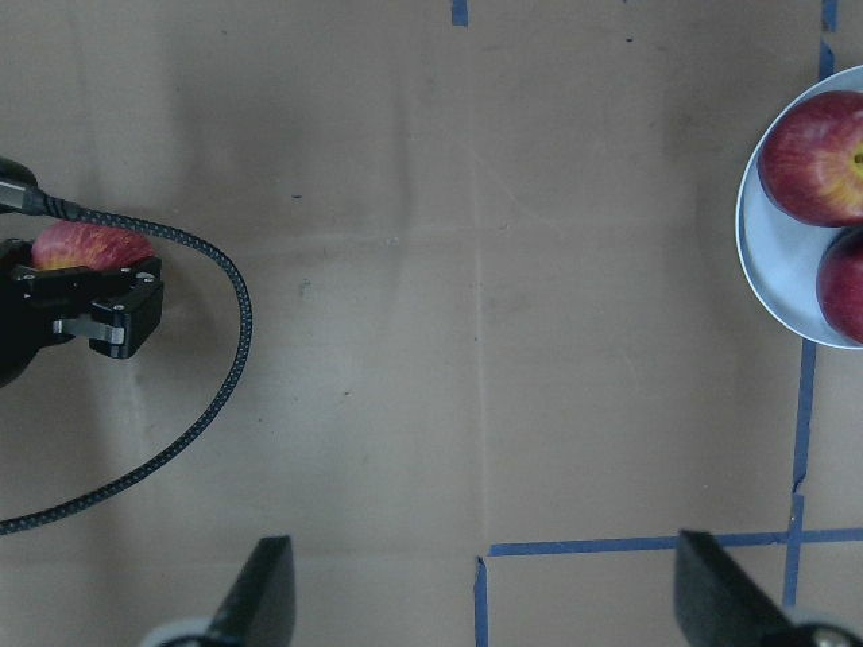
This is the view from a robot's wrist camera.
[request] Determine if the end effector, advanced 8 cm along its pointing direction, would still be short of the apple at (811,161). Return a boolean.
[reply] true
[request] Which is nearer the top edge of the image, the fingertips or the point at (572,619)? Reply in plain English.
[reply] The fingertips are nearer the top of the image than the point at (572,619).
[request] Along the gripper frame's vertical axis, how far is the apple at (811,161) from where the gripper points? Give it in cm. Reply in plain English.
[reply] 13.1 cm up.
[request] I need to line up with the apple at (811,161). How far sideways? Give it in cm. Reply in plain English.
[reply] From here, 19.7 cm right.
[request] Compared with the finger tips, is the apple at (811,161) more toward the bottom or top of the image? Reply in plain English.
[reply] The apple at (811,161) is closer to the top edge than the finger tips.
